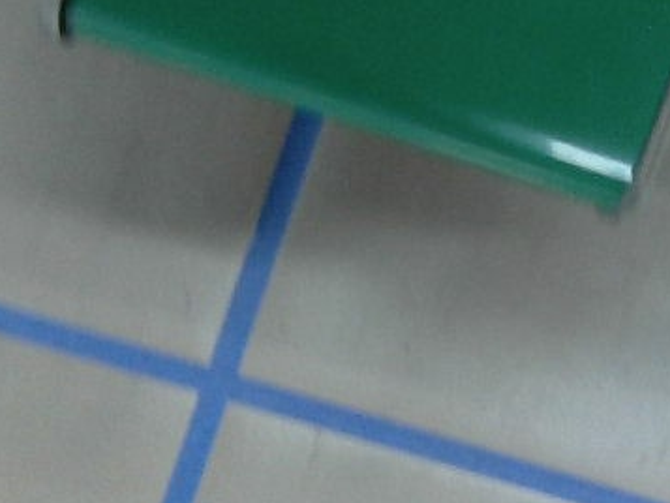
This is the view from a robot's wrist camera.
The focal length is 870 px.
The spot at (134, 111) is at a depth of 28.4 centimetres.
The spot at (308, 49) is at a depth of 21.1 centimetres.
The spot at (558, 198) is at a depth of 29.1 centimetres.
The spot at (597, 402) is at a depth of 30.4 centimetres.
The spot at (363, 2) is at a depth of 21.0 centimetres.
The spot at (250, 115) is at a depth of 28.5 centimetres.
